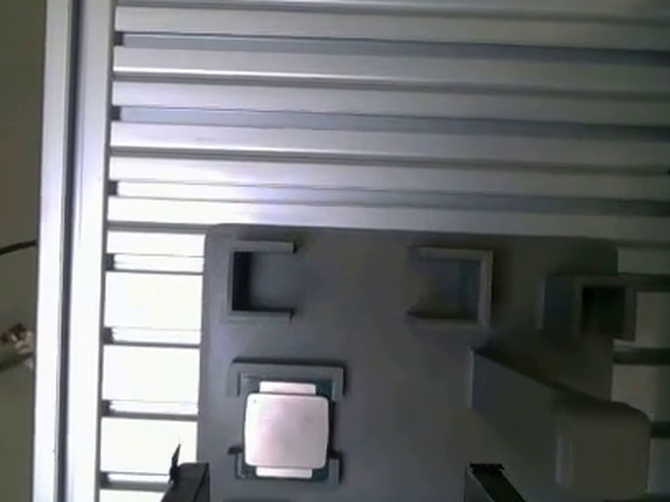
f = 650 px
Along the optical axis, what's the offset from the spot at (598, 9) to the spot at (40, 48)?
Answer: approx. 787 mm
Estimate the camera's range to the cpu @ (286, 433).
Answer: approx. 326 mm
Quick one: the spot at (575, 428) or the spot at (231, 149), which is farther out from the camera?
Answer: the spot at (231, 149)
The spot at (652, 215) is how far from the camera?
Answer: approx. 360 mm
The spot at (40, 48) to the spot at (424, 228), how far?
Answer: approx. 1043 mm
